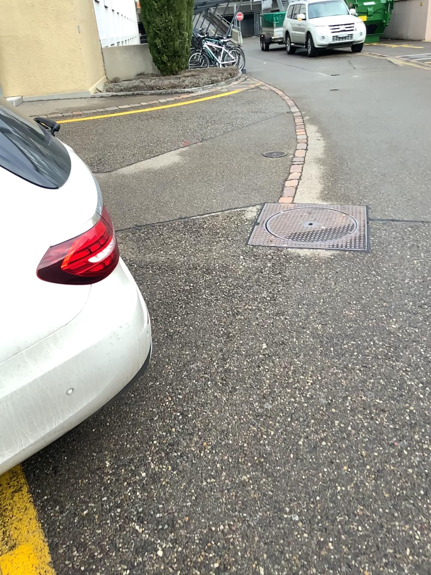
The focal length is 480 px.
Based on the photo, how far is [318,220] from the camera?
3.64m

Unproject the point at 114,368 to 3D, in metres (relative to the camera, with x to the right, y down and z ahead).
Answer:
(-0.33, 0.29, 1.57)

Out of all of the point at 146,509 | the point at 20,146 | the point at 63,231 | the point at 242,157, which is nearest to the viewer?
the point at 63,231

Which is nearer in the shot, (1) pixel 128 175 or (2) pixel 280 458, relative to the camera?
(2) pixel 280 458

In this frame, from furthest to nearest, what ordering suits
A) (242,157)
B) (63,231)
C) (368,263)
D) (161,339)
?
(242,157) > (368,263) > (161,339) > (63,231)

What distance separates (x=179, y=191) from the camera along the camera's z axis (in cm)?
431

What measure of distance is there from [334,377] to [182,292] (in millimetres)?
1077

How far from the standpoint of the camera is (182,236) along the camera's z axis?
139 inches

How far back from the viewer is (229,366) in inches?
88.6

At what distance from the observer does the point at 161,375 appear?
2227mm

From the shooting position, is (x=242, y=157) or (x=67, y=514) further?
(x=242, y=157)

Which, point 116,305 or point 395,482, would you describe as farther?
point 395,482

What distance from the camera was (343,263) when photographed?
308 centimetres

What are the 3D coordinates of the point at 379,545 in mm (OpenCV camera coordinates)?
(512, 821, 1480)

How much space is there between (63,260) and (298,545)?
114cm

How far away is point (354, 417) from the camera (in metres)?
1.93

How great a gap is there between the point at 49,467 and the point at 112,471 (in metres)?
0.25

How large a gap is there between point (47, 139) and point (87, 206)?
40 centimetres

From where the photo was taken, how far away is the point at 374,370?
2.16 m

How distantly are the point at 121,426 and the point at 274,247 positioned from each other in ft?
5.84

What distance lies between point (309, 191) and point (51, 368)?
3.30m

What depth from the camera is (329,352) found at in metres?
2.30

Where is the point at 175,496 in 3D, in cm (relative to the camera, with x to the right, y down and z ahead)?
(-14, 75, 167)
